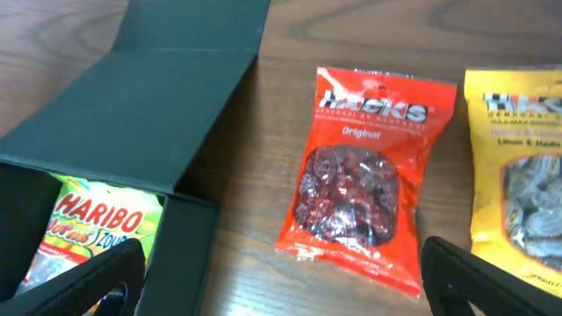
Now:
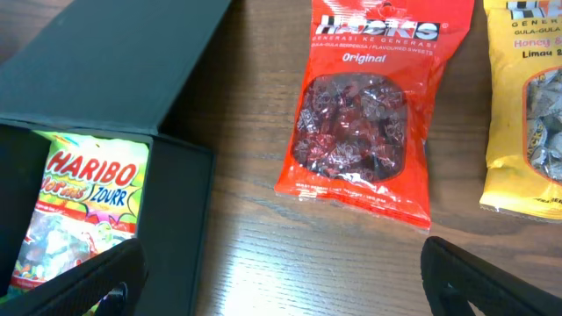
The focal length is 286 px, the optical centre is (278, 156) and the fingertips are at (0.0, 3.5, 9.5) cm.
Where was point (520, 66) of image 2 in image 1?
[496, 151]
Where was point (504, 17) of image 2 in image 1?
[481, 107]
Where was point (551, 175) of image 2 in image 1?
[529, 252]
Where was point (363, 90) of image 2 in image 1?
[360, 162]
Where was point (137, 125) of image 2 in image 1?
[155, 184]
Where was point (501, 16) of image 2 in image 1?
[479, 105]
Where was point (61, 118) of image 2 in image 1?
[83, 170]
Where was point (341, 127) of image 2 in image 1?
[339, 194]
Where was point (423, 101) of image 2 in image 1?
[413, 175]
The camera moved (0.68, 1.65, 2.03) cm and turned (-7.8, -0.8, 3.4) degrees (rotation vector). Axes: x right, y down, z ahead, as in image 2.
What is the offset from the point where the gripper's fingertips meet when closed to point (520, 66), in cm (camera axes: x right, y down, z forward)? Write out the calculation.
Match in image 1: (496, 151)
Lens distortion: small
With the camera's turn undone = (496, 151) rotated by (7.8, 0.8, -3.4) degrees = (504, 98)
Disparity in y = 98 − 66 = 32 px
Pixels from centre = 98 − 156 = -58 px
Depth = (focal length × move down − pixels from centre × move ahead) ÷ disparity = (286 × 1.65 − (-58) × 2.03) ÷ 32 = (471.9 − (-117.74)) ÷ 32 = 589.64 ÷ 32 = 18.4 cm
Right of the camera ≈ 15.8 cm
Down from the camera ≈ -5.9 cm
From the fingertips = (right, down, depth) − fingertips = (15.8, -5.9, 18.4) − (0.0, 3.5, 9.5) = (15.8, -9.4, 8.9) cm
If I closed now, would that point be between the fingertips? no
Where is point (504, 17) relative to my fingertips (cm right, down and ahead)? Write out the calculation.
Match in image 1: (481, 107)
Lens distortion: small
With the camera's turn undone = (481, 107) rotated by (7.8, 0.8, -3.4) degrees = (490, 52)
Disparity in y = 52 − 17 = 35 px
Pixels from centre = 52 − 156 = -104 px
Depth = (focal length × move down − pixels from centre × move ahead) ÷ disparity = (286 × 1.65 − (-104) × 2.03) ÷ 35 = (471.9 − (-211.12)) ÷ 35 = 683.02 ÷ 35 = 19.5 cm
Right of the camera ≈ 15.6 cm
Down from the camera ≈ -9.6 cm
From the fingertips = (right, down, depth) − fingertips = (15.6, -9.6, 19.5) − (0.0, 3.5, 9.5) = (15.6, -13.1, 10.0) cm
If I closed now, would that point be between the fingertips? no
